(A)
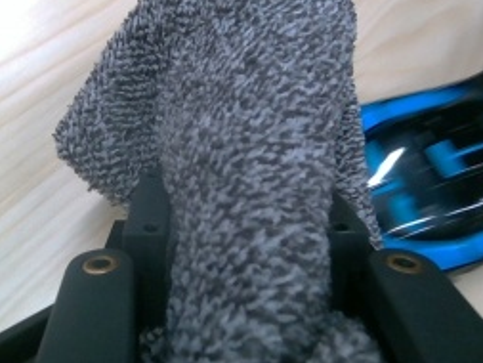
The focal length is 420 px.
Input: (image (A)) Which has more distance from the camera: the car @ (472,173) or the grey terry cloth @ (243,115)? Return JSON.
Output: {"estimate": "car"}
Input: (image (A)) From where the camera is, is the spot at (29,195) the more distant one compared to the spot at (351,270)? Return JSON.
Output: {"estimate": true}
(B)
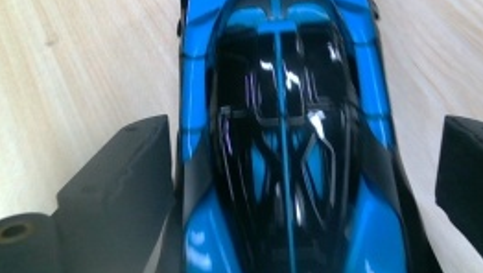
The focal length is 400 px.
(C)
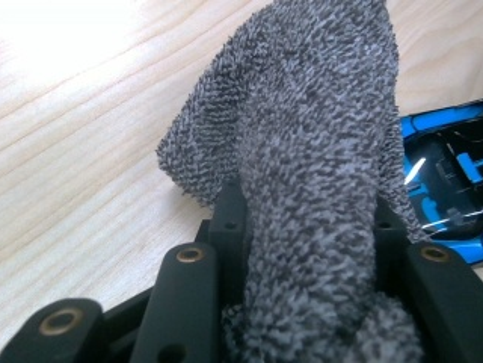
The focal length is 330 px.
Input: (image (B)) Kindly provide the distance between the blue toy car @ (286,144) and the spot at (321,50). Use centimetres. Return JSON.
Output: {"estimate_cm": 3.0}
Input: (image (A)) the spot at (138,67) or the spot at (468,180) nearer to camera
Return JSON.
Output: {"estimate": "spot at (138,67)"}
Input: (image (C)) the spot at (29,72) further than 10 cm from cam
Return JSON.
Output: {"estimate": true}
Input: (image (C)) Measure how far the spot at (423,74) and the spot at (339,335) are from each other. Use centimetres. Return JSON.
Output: {"estimate_cm": 17.3}
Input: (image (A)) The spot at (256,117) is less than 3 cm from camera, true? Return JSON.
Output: {"estimate": false}
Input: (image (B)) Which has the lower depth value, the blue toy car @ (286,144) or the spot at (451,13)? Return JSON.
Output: {"estimate": "blue toy car @ (286,144)"}
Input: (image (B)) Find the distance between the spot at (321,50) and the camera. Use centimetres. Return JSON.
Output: {"estimate_cm": 11.1}
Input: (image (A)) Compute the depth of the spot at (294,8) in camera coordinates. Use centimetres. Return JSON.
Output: {"estimate_cm": 7.8}
